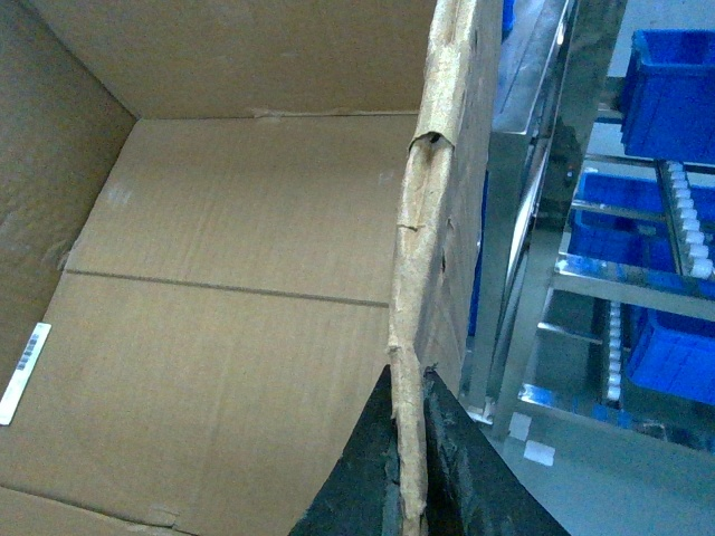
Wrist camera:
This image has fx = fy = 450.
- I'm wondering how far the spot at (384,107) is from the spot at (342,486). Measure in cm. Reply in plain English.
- They're about 29.2 centimetres apart.
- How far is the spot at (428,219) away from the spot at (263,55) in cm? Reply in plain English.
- I'd say 26.0 centimetres.
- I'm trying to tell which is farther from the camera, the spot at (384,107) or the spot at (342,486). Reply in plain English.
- the spot at (384,107)
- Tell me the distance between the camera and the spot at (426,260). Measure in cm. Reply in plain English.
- Its depth is about 7.9 centimetres.
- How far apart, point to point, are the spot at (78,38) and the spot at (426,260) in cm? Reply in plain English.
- It comes to 34.0 centimetres.
